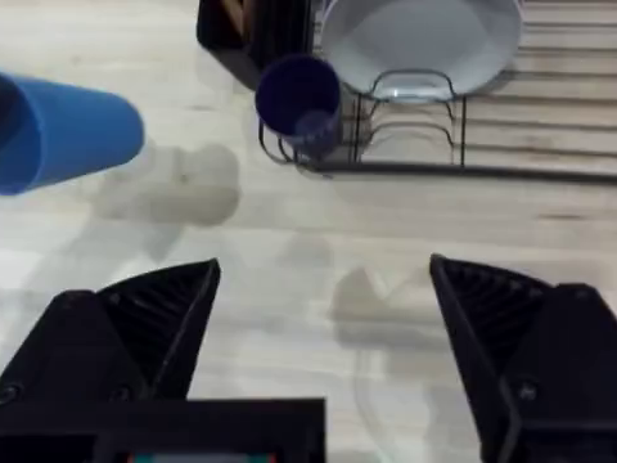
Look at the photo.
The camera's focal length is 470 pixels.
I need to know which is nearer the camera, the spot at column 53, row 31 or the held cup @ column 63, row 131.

The held cup @ column 63, row 131 is closest.

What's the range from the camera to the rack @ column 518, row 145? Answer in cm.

I'd estimate 48.3 centimetres.

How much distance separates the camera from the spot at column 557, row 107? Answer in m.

0.480 metres or so.

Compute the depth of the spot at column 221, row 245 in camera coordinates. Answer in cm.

Roughly 52.3 centimetres from the viewpoint.

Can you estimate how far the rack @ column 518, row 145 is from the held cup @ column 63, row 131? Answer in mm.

I'd say 417 millimetres.

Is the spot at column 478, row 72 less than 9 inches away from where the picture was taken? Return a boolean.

False

